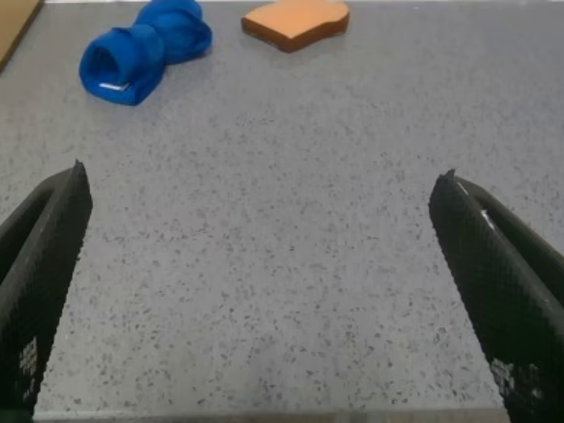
> Estimate how far from the lens the point at x=303, y=358 is.
Roughly 10.9 inches from the viewpoint.
> Estimate how far from the lens the point at x=329, y=368 is.
Roughly 10.8 inches from the viewpoint.
> Estimate how far from the lens the point at x=241, y=346 is.
Roughly 10.9 inches from the viewpoint.
> Estimate how far from the lens the point at x=553, y=25 is.
Roughly 24.4 inches from the viewpoint.
> Estimate how far from the lens the point at x=342, y=388 is.
Roughly 10.5 inches from the viewpoint.
> Estimate how far from the lens the point at x=471, y=233 is.
Roughly 4.3 inches from the viewpoint.
> Need depth of the point at x=273, y=316 from the camera.
That's 11.6 inches.
> Could you work out the distance between the point at x=553, y=25 and the point at x=303, y=358?
That's roughly 22.3 inches.
